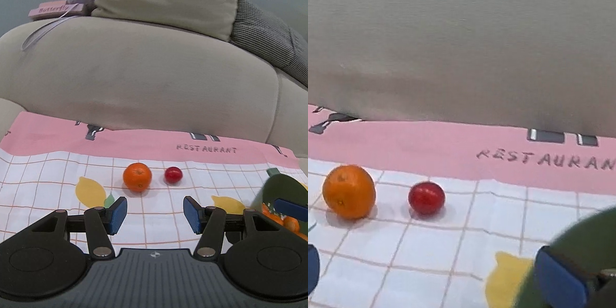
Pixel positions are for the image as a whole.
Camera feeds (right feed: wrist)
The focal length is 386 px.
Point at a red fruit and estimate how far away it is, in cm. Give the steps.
Position in the image: (427, 198)
Endpoints: (420, 182), (432, 217)
Size in pixels = sqrt((432 - 420)^2 + (217 - 182)^2) = 37 px
Real size: about 3.2 cm
Distance = focal length * real size / size in pixels = 386 * 3.2 / 37 = 33.4 cm
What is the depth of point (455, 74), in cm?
46.6
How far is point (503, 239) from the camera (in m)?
0.303
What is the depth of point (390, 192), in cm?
36.5
